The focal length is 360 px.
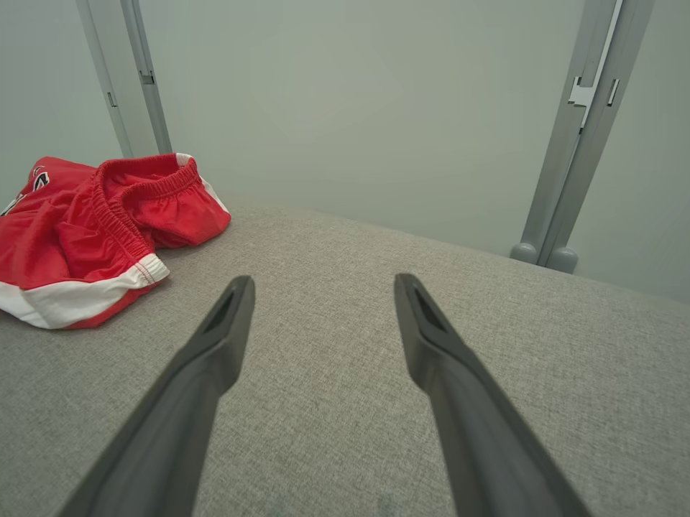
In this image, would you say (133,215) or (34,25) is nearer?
(133,215)

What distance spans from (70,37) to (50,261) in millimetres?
793

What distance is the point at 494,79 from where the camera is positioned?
1.772ft

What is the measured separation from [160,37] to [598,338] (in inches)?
40.46

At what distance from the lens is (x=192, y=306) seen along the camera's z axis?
266 millimetres

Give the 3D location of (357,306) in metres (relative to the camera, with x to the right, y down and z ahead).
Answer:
(0.010, 0.036, 0.269)

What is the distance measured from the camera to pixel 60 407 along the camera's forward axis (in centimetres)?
19.3

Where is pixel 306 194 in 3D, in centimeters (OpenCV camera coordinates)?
(-8.7, -14.6, 81.4)

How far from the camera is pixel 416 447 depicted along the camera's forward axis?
6.97 inches

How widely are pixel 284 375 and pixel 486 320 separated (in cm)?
14.7

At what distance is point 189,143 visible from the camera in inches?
37.23

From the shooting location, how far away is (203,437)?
6.6cm

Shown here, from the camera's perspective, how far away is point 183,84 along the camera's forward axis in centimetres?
85.2

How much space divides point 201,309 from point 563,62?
556mm

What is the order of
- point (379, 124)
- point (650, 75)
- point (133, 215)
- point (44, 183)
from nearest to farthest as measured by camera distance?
point (133, 215) → point (44, 183) → point (650, 75) → point (379, 124)

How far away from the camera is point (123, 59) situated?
2.762 feet

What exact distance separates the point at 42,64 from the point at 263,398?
0.931 meters

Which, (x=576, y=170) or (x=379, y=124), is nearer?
(x=576, y=170)

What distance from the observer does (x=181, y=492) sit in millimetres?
55

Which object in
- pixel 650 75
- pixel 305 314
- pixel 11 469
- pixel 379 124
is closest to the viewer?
pixel 11 469

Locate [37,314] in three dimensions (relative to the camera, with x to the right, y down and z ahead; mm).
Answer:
(-231, 42, 243)

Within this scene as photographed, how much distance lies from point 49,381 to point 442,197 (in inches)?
24.01
